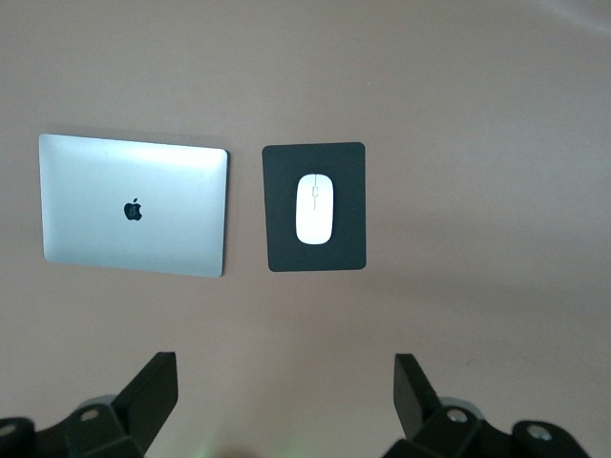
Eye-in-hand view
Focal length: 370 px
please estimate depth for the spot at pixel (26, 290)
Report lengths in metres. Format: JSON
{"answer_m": 0.641}
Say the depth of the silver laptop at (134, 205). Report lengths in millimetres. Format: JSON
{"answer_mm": 602}
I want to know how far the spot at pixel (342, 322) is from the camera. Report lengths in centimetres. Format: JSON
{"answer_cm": 64.2}
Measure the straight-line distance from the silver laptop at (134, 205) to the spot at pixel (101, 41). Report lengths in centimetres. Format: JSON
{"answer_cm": 25.6}
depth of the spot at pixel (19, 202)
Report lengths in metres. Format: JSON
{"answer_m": 0.613}
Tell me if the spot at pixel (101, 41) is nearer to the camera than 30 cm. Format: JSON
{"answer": false}
